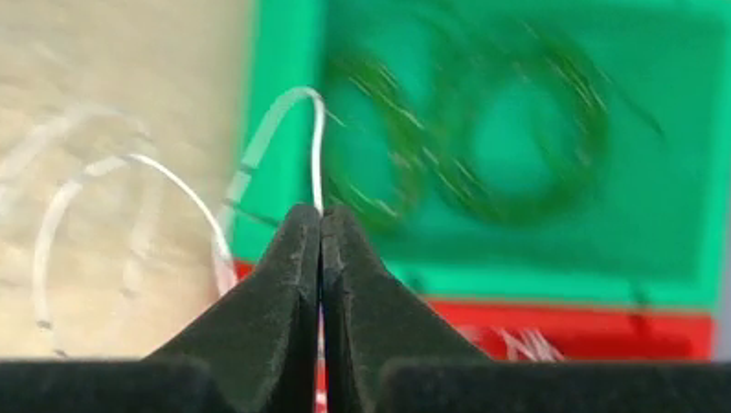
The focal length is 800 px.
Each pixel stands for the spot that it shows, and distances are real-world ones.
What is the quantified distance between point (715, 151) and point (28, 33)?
263 mm

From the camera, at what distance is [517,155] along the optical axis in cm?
36.1

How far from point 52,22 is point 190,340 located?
0.251 m

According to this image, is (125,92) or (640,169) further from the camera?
(640,169)

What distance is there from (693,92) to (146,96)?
214 mm

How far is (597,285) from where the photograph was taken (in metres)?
0.292

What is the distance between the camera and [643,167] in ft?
1.108

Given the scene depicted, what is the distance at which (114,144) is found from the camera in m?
0.310

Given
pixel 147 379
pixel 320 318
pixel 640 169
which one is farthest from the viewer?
pixel 640 169

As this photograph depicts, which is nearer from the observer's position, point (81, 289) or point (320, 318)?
point (320, 318)

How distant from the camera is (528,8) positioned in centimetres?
31.2

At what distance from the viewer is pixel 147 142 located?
1.031ft

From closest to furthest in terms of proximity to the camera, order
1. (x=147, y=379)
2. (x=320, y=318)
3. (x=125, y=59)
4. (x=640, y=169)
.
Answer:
(x=147, y=379) < (x=320, y=318) < (x=125, y=59) < (x=640, y=169)

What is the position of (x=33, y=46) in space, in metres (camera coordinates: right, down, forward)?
(-0.128, -0.061, 0.296)

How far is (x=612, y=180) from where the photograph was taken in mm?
358

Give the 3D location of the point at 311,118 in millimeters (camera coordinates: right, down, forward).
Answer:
(-20, -32, 290)

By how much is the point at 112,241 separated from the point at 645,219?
21.7cm

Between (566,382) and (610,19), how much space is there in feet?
1.005

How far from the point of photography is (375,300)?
98mm

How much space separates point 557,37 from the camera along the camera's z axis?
35.3cm

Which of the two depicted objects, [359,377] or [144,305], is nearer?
[359,377]

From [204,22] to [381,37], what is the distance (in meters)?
0.074

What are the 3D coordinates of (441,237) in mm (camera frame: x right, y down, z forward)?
(32, 13, 351)
